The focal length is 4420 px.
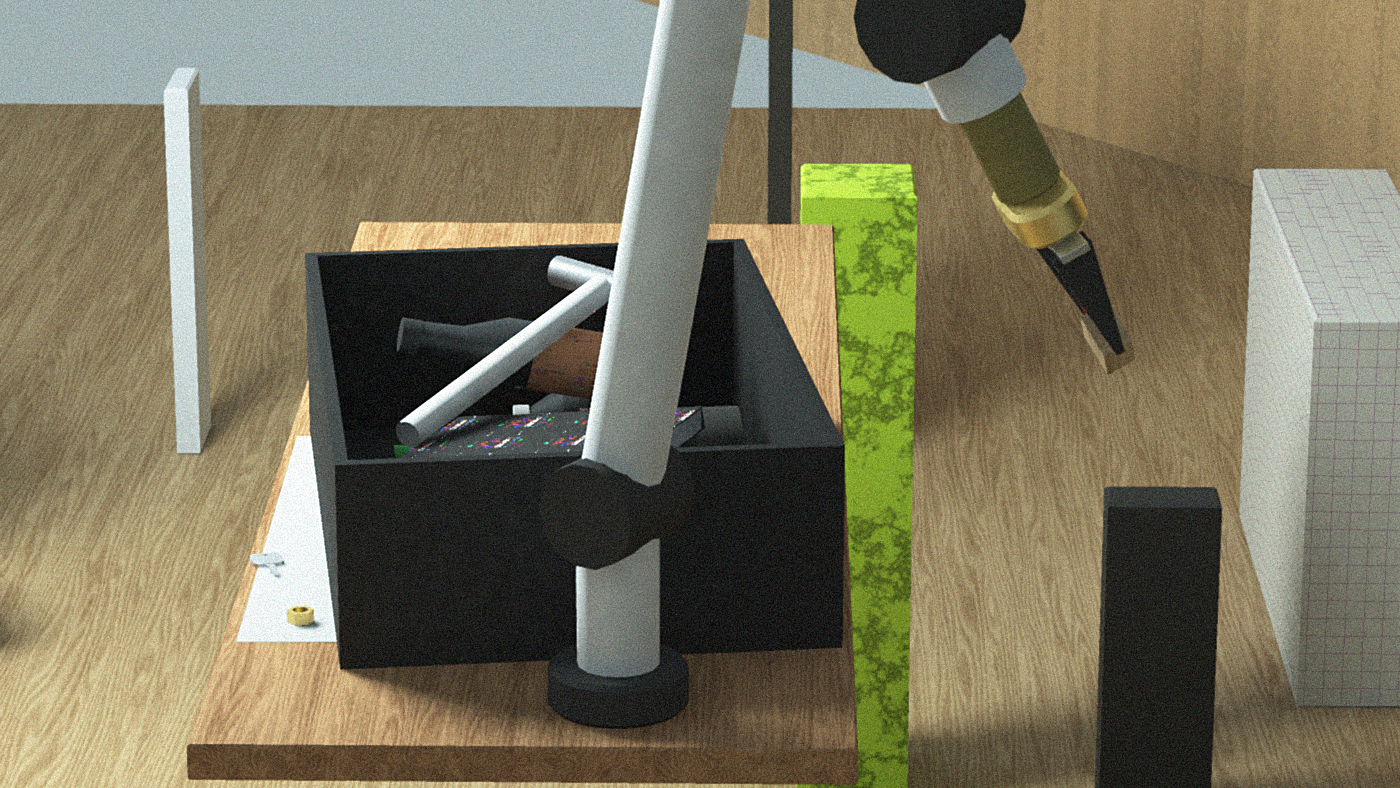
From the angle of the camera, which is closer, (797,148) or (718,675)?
(718,675)

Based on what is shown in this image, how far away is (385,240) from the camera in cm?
464.9

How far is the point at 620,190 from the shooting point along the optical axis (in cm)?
769.7

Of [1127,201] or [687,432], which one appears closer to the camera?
[687,432]

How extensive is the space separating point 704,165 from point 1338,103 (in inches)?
175.02

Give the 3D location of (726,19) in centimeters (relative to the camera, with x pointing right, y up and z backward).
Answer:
(1.9, 26.9, -316.9)

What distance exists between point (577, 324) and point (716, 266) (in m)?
0.19

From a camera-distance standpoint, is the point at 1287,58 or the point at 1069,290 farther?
the point at 1287,58

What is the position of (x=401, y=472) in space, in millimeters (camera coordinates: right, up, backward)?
(-232, -61, -3430)

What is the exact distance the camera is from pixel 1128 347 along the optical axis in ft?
10.06

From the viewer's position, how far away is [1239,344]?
6.84 metres

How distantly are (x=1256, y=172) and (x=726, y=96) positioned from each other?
2792 mm

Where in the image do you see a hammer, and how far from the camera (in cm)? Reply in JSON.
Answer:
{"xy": [515, 350], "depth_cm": 382.2}

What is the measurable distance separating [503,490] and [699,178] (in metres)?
0.36

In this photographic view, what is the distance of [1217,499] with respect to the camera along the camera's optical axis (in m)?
4.98

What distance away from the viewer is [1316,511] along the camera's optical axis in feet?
17.47

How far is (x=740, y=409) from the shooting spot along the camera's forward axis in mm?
4021

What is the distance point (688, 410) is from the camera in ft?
12.22
